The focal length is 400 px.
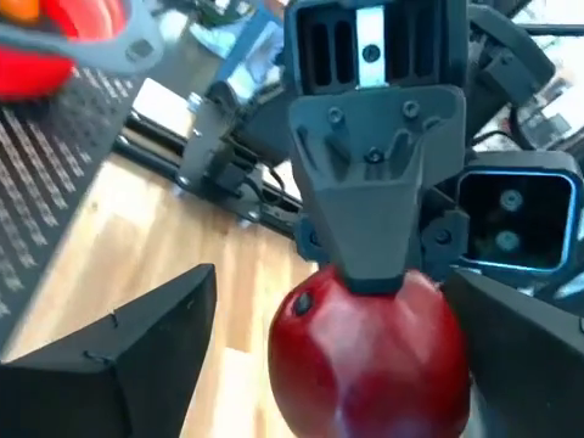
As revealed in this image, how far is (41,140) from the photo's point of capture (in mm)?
278

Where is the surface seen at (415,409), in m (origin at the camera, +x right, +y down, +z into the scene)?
(0.025, 0.038, 0.079)

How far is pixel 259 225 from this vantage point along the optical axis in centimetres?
59.4

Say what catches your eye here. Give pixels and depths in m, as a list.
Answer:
- red fruit (372, 353): 0.080 m

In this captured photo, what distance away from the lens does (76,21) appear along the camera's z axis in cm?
32.5

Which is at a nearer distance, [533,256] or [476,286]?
[476,286]

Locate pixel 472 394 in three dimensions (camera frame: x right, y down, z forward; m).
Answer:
(0.044, 0.042, 0.093)

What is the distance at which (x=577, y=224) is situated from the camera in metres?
0.157

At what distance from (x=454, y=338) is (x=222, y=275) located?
1.404ft

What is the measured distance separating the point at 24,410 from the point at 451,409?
76 mm

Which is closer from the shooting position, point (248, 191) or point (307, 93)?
point (307, 93)

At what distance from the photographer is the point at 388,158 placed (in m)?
0.133

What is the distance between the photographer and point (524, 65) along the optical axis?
0.200 meters

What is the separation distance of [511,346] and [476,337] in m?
0.012

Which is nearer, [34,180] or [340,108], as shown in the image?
[340,108]

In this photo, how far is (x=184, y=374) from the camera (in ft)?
0.279

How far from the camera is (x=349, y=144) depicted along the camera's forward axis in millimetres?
135
